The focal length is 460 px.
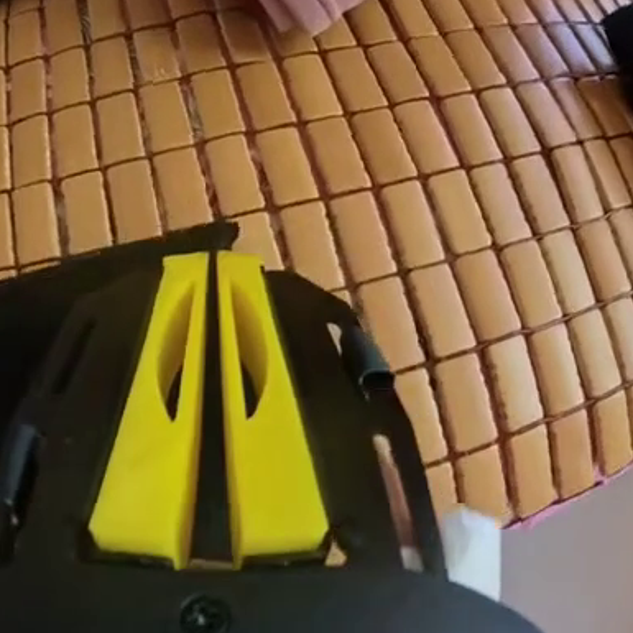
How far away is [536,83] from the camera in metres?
0.236

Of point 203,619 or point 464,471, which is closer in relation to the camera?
point 203,619

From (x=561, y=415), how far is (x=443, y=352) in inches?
2.82

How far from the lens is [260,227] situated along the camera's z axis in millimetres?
204

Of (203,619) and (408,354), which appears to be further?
(408,354)

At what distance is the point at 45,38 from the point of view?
0.204m

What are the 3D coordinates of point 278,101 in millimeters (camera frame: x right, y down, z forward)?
(-16, -107, 215)

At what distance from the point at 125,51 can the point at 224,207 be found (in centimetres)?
11.1

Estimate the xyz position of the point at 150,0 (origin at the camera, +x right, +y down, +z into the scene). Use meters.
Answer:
(-0.089, -0.183, 0.215)

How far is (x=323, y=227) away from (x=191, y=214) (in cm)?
6.1

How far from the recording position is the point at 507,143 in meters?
0.227

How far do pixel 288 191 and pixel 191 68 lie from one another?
0.287ft

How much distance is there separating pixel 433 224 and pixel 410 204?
0.56 inches

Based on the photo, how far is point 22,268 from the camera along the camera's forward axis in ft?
0.608

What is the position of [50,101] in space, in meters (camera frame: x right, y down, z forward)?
(-0.139, -0.114, 0.199)

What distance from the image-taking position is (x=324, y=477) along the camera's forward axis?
71 millimetres

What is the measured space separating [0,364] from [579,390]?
10.62 inches

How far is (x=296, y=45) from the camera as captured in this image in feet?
0.728

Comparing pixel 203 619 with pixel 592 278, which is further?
pixel 592 278

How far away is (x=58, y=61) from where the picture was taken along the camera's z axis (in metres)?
0.202

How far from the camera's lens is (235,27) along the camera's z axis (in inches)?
8.61
